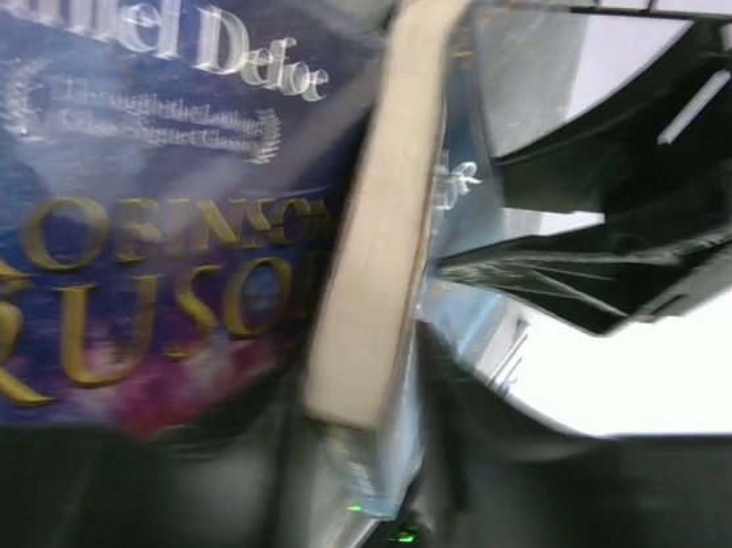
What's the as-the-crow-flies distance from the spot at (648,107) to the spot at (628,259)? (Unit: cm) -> 6 centimetres.
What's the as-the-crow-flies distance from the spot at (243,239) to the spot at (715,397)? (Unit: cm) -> 54 centimetres.
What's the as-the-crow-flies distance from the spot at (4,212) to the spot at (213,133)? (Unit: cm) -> 4 centimetres.
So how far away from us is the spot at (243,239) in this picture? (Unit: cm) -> 11 centimetres.
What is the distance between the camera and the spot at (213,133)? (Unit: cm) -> 10 centimetres.
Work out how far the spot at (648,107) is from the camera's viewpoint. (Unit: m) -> 0.19 metres.
